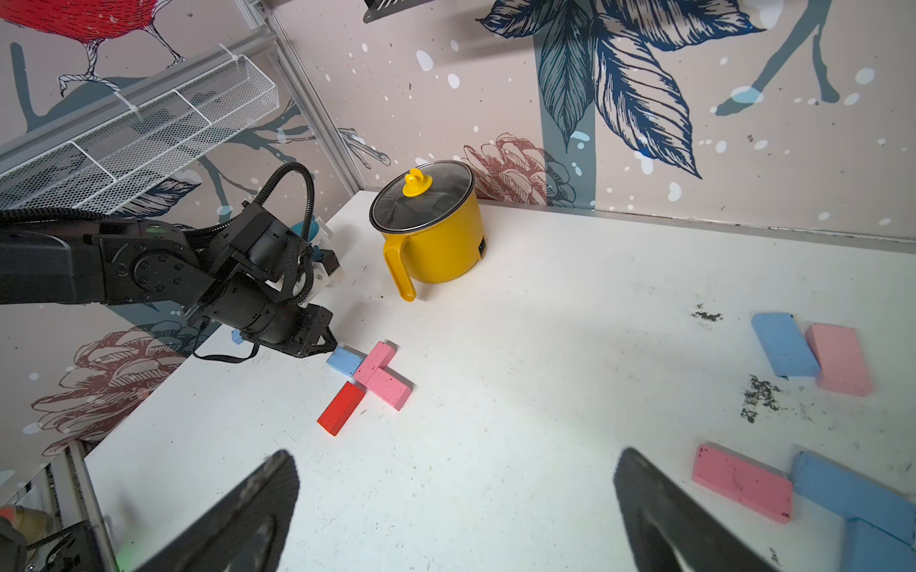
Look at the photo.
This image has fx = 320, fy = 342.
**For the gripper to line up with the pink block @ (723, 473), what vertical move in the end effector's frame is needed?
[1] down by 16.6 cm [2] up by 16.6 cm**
1

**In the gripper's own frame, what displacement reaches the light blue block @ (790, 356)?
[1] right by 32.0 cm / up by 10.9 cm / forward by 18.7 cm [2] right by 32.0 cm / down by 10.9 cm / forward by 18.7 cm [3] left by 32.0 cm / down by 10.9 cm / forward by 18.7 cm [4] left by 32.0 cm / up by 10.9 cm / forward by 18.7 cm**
2

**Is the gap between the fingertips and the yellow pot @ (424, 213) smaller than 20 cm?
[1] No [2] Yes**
1

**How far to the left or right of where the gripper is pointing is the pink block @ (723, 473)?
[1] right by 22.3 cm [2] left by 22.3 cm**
1

